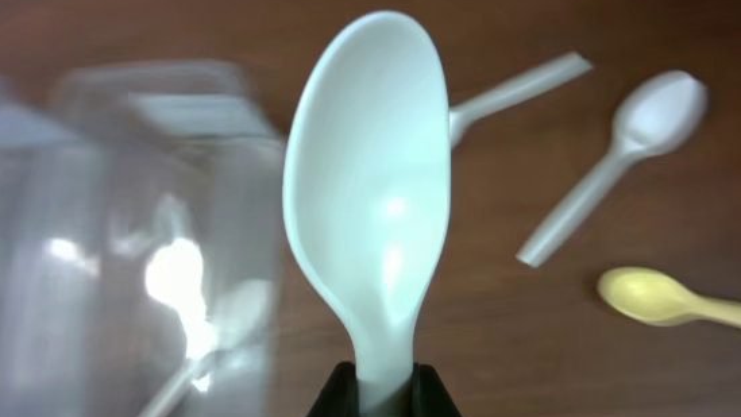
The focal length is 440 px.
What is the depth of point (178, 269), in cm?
35.8
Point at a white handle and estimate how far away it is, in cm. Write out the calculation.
Pixel: (568, 215)
Edges: (525, 262), (623, 156)
Size in the image = sqrt((623 - 525)^2 + (262 - 156)^2) = 144 px
Physical size ≈ 10.4 cm
Distance from the camera = focal length * physical size / size in the image = 440 * 10.4 / 144 = 31.8 cm
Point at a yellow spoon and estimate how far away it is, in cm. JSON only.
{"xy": [644, 293], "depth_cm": 28.2}
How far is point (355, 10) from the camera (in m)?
0.381
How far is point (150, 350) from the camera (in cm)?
34.9
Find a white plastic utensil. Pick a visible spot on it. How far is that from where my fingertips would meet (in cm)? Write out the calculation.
Where the fingertips would meet: pixel (382, 383), depth ≈ 9.5 cm
White plastic utensil: pixel (659, 116), depth ≈ 30.6 cm
Ahead = object depth - fingertip depth = 30.6 - 9.5 = 21.1 cm
Right of the fingertips ≈ 19.5 cm
Down from the fingertips ≈ -10.9 cm
Distance = sqrt(ahead^2 + right^2 + down^2) = sqrt(21.1^2 + 19.5^2 + (-10.9)^2) = 30.7 cm
